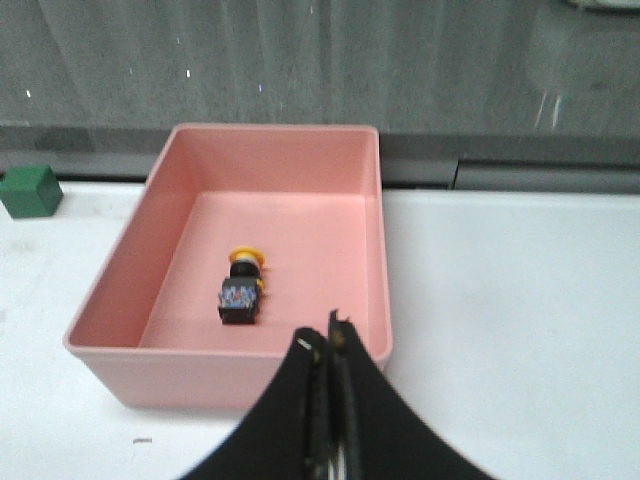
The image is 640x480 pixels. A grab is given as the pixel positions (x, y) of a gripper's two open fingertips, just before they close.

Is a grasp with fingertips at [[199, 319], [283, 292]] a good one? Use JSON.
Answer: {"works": true}

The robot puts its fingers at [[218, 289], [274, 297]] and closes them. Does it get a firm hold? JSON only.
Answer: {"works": true}

